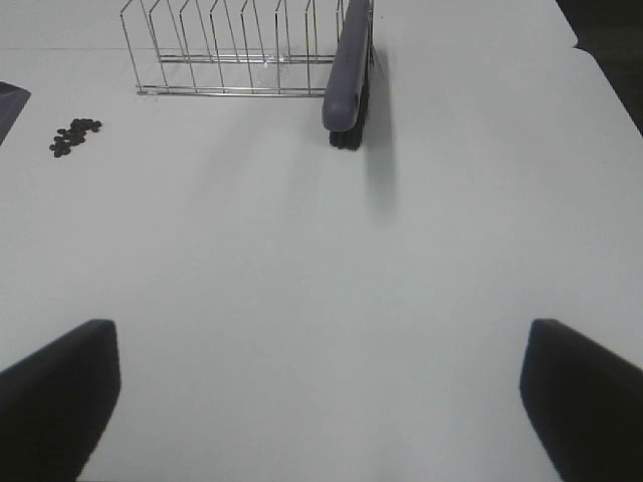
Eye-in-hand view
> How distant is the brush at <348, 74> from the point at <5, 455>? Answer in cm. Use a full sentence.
The point at <5, 455> and the brush at <348, 74> are 40 cm apart.
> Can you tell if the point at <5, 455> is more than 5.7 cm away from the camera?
Yes
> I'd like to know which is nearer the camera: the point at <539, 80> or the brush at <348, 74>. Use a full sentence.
Of the two, the point at <539, 80> and the brush at <348, 74>, the one nearest the camera is the brush at <348, 74>.
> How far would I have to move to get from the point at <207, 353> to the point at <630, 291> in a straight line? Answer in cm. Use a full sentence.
As the crow flies, the point at <207, 353> to the point at <630, 291> is 35 cm.
